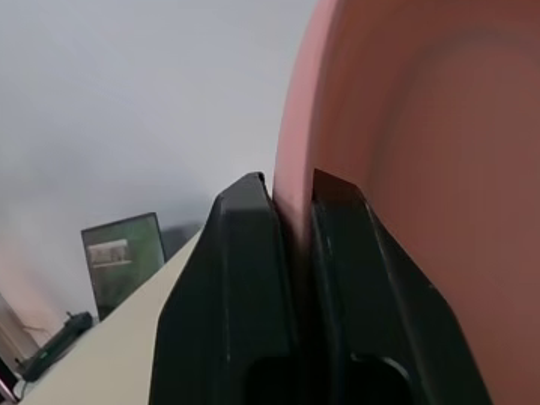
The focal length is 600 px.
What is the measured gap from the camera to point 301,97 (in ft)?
0.272

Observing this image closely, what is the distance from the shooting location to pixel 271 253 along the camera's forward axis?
7.2cm

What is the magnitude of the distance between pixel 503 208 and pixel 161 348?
0.392ft

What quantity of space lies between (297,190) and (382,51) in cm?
6.4

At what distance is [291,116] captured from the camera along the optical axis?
85mm

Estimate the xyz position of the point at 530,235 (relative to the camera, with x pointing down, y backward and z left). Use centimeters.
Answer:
(0.8, -16.6, -6.9)

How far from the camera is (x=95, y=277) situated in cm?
125.2

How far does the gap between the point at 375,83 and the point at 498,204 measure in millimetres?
52

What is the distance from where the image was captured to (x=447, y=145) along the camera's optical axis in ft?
0.481

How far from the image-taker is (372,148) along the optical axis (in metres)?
0.130

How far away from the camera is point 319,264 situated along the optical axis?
0.239 feet

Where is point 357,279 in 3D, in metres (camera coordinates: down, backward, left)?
(0.009, -0.070, -0.010)

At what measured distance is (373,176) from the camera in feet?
0.428

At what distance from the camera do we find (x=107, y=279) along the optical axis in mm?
1217

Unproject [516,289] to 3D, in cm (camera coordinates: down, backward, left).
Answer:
(2.2, -16.1, -6.3)

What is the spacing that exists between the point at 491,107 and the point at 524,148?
0.056 feet

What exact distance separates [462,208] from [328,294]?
90 mm
